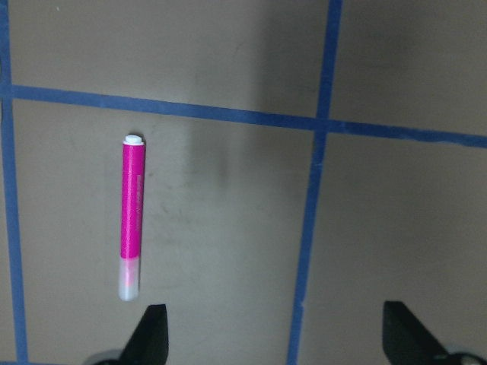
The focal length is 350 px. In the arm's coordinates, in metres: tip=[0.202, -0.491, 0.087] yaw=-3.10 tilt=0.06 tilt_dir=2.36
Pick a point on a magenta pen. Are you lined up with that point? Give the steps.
Magenta pen: pixel (134, 148)
Where the gripper would land: (255, 229)
Offset right in the picture ~ -0.089 m
Offset up in the picture ~ 0.069 m
Picture right, in the arm's axes = (cos(yaw), sin(yaw)) = (cos(-3.10), sin(-3.10)) = (-0.999, -0.042)
Picture up, in the arm's axes = (-sin(yaw), cos(yaw)) = (0.042, -0.999)
Move = offset right * picture right + offset up * picture up = -0.089 * (-0.999, -0.042) + 0.069 * (0.042, -0.999) = (0.092, -0.065) m
New position = tip + move = (0.202, -0.491) + (0.092, -0.065) = (0.294, -0.556) m
Distance to move = sqrt(0.092**2 + (-0.065)**2) = 0.113 m
Lined up (within 0.02 m)? 0.113 >= 0.02, so no
